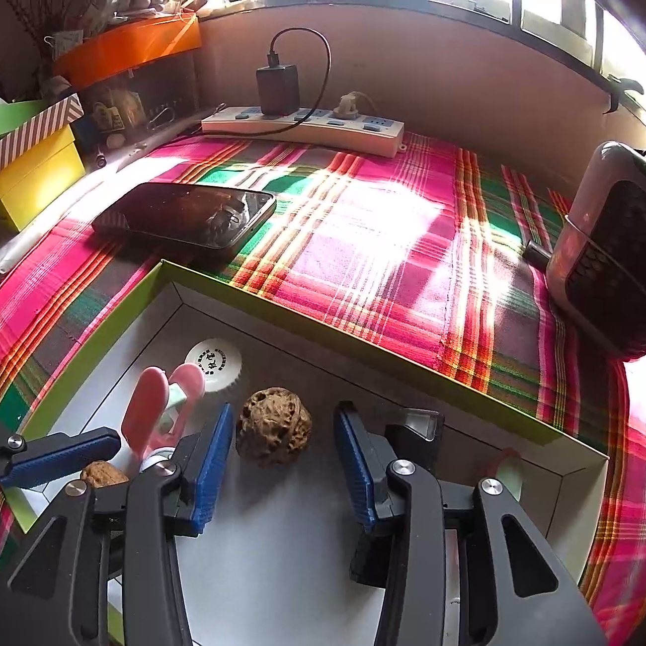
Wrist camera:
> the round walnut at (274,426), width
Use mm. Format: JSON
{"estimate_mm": 28}
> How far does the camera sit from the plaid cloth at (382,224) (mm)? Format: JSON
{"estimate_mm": 205}
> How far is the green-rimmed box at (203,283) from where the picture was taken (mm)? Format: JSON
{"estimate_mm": 142}
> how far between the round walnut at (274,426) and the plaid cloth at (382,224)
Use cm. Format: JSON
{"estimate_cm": 16.9}
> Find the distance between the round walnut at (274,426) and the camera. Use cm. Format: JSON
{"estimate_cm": 10.6}
